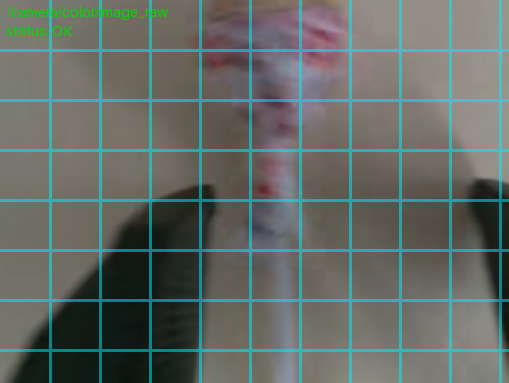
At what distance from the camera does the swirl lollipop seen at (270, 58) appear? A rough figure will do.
85 mm

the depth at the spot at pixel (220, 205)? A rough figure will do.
102 mm

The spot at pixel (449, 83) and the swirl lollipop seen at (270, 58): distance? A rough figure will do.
34 mm

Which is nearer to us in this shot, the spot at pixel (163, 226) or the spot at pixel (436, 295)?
the spot at pixel (163, 226)

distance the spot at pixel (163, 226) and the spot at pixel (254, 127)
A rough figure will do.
31 mm

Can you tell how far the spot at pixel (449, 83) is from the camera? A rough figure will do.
97 mm

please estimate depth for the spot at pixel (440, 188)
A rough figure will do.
99 mm

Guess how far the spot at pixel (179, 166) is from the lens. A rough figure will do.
102 mm

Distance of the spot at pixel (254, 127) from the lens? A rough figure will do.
101 mm

